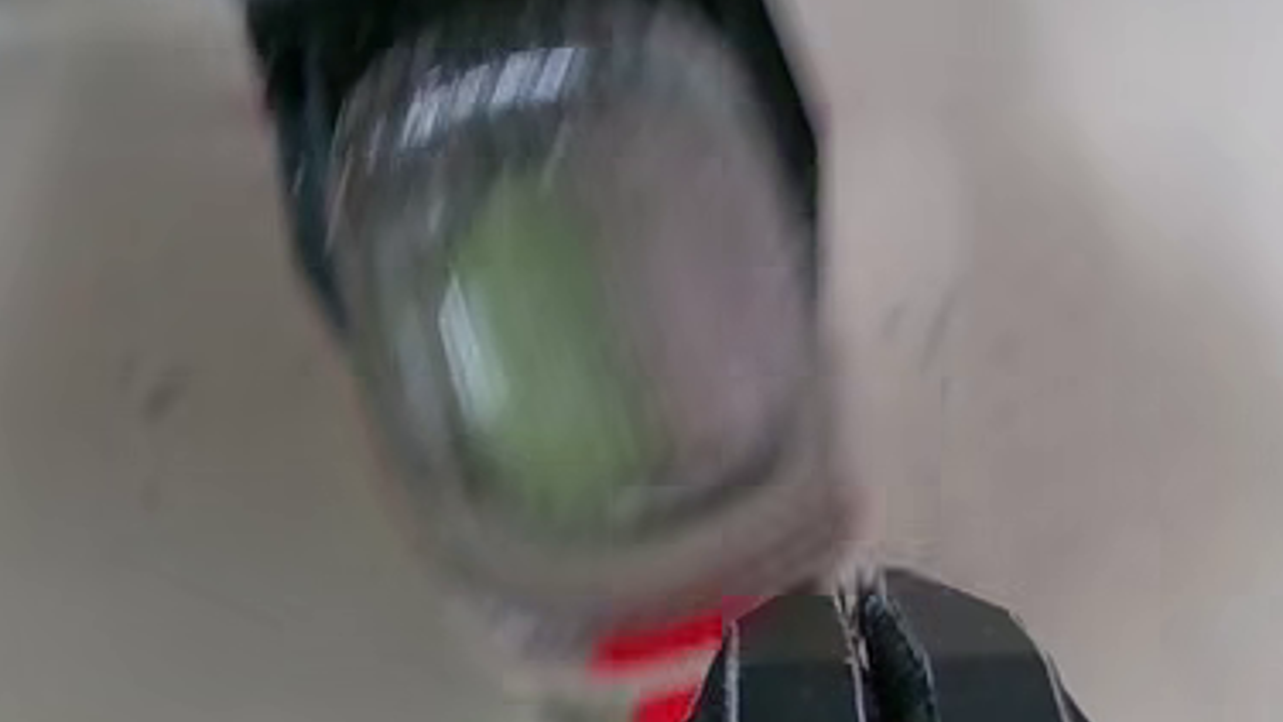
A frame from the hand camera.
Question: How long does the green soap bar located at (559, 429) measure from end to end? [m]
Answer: approx. 0.033 m

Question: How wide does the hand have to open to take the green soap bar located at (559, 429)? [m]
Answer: approx. 0.016 m

